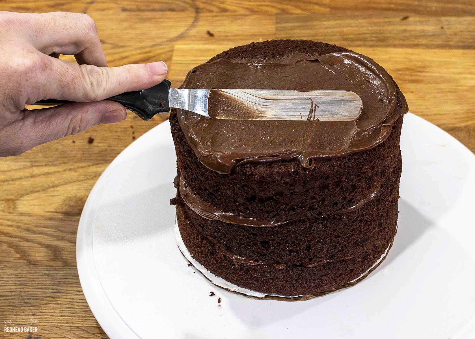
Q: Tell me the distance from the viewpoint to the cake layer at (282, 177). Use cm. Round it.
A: 44
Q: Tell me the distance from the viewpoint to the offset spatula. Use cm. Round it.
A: 47
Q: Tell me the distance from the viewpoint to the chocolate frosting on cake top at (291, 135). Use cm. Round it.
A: 45
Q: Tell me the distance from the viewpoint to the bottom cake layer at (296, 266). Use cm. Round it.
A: 50
